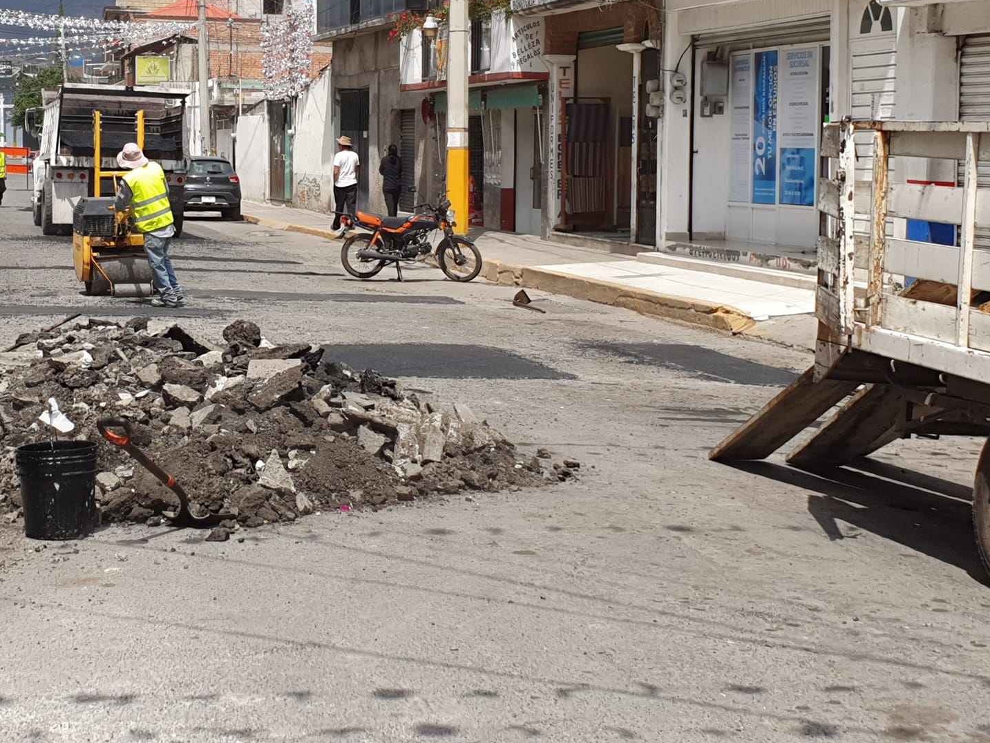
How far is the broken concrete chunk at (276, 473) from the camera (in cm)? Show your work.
Endpoints: (276, 450), (276, 489)
Actual size ≈ 18.7 cm
Size in the image = 489 - 450 = 39 px
Focal length ≈ 1430 px
Depth = focal length * actual size / size in the image = 1430 * 18.7 / 39 = 685.7 cm
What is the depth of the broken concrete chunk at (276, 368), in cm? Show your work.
Endpoints: (246, 369), (300, 369)
Actual size ≈ 30.2 cm
Size in the image = 300 - 246 = 54 px
Depth = focal length * actual size / size in the image = 1430 * 30.2 / 54 = 799.7 cm
